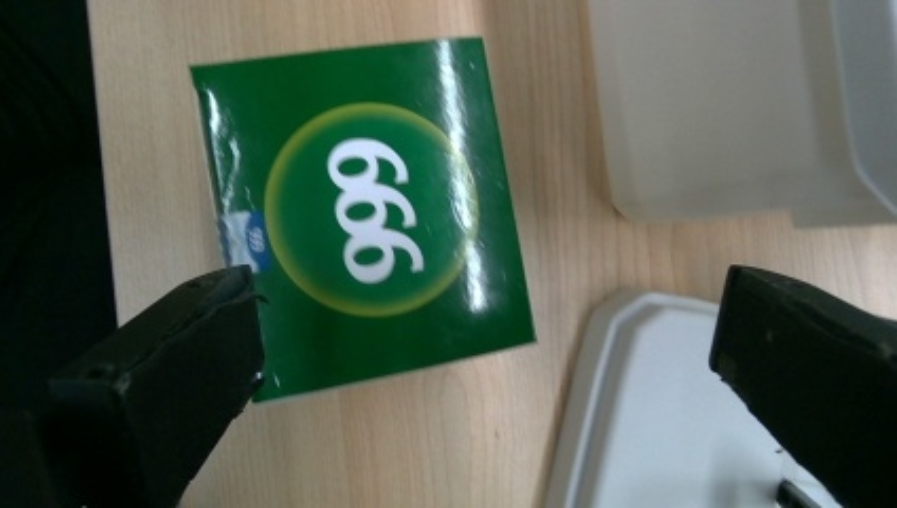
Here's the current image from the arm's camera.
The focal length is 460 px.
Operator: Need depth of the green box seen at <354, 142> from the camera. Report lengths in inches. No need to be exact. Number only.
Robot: 5
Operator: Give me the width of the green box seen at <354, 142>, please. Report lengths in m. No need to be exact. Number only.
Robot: 0.07
